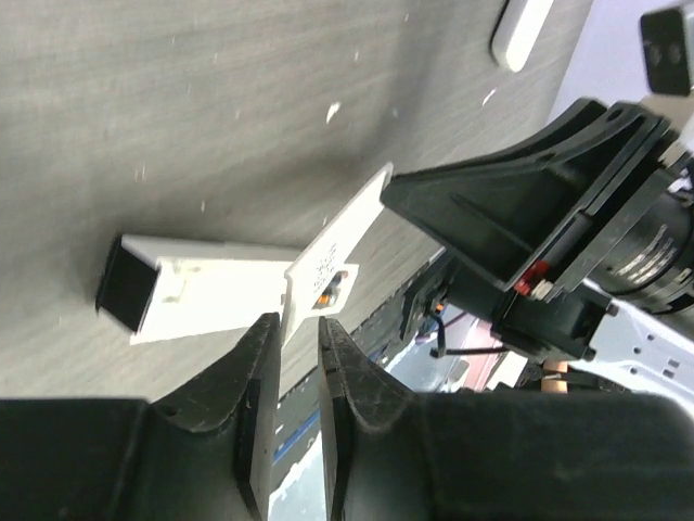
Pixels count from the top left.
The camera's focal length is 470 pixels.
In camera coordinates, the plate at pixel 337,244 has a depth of 17.5 centimeters.
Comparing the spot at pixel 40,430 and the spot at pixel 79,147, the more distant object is the spot at pixel 79,147.
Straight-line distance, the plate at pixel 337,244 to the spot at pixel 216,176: 5.3 centimeters.
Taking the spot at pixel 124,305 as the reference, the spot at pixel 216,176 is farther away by 2.9 centimeters.
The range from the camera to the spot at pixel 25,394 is 14.3 centimeters.
